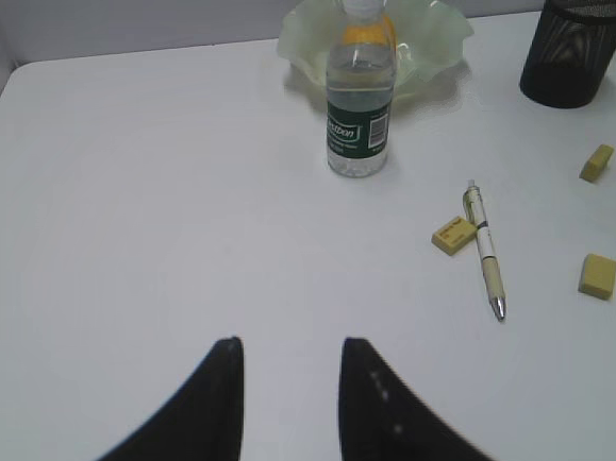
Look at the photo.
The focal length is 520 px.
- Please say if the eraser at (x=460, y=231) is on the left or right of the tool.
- Confirmed: right.
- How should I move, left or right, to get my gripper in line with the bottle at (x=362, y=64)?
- My answer: right.
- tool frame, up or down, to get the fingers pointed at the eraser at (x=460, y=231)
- It's down.
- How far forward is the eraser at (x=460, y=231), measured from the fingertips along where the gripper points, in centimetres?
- 31.1 centimetres from the fingertips.
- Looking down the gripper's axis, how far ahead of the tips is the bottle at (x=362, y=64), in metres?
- The bottle at (x=362, y=64): 0.349 metres.
